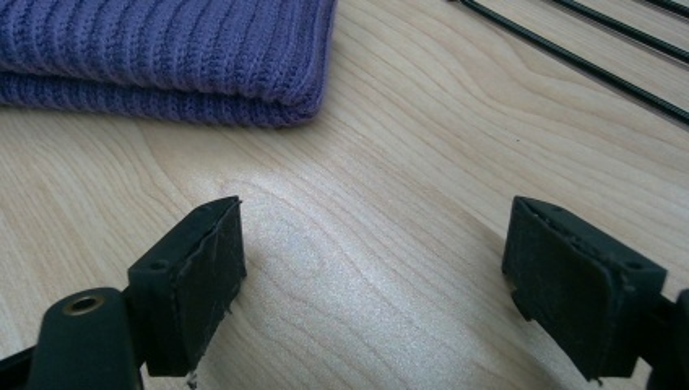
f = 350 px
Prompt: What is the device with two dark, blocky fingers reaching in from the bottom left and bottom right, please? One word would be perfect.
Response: Gripper

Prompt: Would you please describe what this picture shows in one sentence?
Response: A folded purple ribbed knit item and some dark parallel wires rest on a light wood-grain surface, with the two dark fingers of a gripper in the foreground.

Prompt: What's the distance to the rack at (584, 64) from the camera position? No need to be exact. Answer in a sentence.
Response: As far as I can tell, the rack at (584, 64) is 14 cm from the camera.

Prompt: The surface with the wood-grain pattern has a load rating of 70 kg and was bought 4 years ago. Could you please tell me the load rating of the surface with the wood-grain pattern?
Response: Its load rating is 70 kg.

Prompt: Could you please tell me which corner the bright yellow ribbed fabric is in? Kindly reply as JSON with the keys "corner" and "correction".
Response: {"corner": "top left", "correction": "The ribbed fabric is purple, not bright yellow."}

